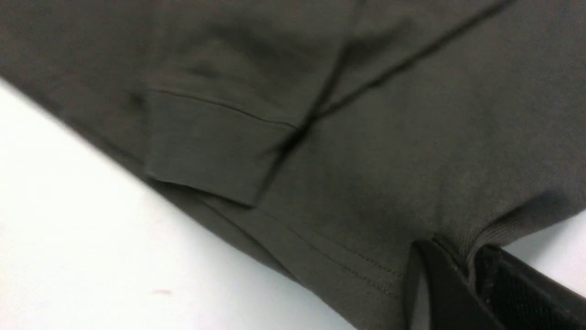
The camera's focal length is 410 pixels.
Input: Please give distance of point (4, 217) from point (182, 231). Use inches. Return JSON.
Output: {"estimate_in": 4.8}
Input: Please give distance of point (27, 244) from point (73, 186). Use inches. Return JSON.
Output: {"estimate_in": 1.9}
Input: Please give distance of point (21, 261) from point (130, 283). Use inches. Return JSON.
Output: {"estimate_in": 3.0}
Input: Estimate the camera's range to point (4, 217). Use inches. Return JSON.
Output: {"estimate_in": 10.7}
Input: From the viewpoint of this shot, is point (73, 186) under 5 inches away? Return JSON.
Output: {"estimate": false}
